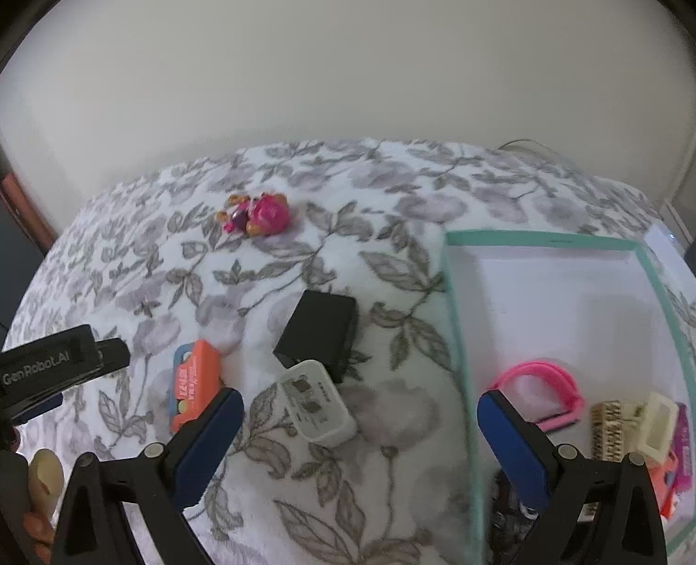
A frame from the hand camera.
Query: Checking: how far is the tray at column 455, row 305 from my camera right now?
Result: 171 mm
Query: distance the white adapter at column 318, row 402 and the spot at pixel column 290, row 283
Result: 122 mm
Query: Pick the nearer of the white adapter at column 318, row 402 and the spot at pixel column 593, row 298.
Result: The white adapter at column 318, row 402
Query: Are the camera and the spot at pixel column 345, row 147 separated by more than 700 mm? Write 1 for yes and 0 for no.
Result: 0
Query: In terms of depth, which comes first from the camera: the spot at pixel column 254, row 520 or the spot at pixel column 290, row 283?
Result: The spot at pixel column 254, row 520
